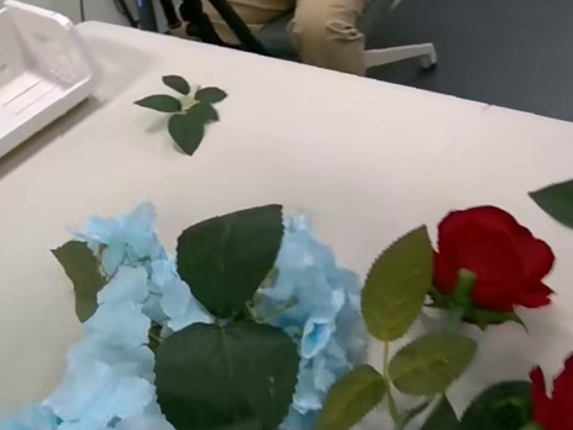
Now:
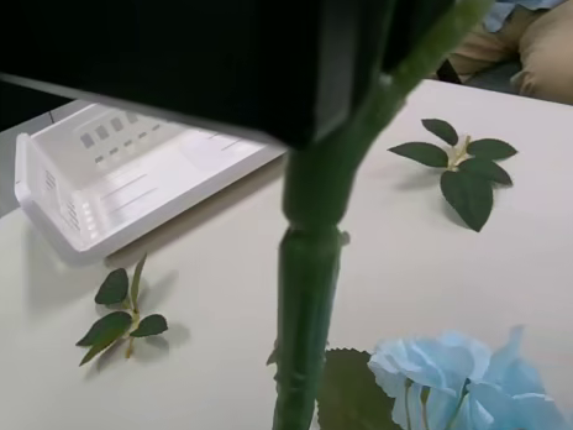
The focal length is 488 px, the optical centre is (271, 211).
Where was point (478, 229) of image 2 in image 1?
[191, 154]
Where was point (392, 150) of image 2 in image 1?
[136, 103]
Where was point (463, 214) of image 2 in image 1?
[182, 145]
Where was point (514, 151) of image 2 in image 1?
[225, 95]
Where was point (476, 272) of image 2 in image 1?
[183, 183]
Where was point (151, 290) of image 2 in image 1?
out of view
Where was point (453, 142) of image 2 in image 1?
[186, 92]
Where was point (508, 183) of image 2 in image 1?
[217, 119]
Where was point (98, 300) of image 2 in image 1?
out of view
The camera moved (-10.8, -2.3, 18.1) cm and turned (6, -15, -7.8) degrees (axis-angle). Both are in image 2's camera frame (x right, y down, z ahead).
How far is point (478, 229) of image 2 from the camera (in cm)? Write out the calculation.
Match in image 1: (191, 154)
Lens distortion: small
Corrected for the turn = (191, 154) rotated by (-6, 15, 7.8) degrees = (324, 204)
Shift in x = 324 - 478 = -154 px
Pixels from centre = 324 - 271 = 53 px
Depth = (focal length * move right - pixels from centre * move ahead) / shift = (488 * (-10.8) - 53 * 18.1) / (-154) = (-5270.4 - 959.3) / (-154) = -6229.7 / (-154) = 40.5 cm
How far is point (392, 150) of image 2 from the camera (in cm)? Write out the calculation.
Match in image 1: (136, 103)
Lens distortion: small
Corrected for the turn = (136, 103) rotated by (-6, 15, 7.8) degrees = (280, 150)
Shift in x = 280 - 392 = -112 px
Pixels from centre = 280 - 271 = 9 px
Depth = (focal length * move right - pixels from centre * move ahead) / shift = (488 * (-10.8) - 9 * 18.1) / (-112) = (-5270.4 - 162.9) / (-112) = -5433.3 / (-112) = 48.5 cm
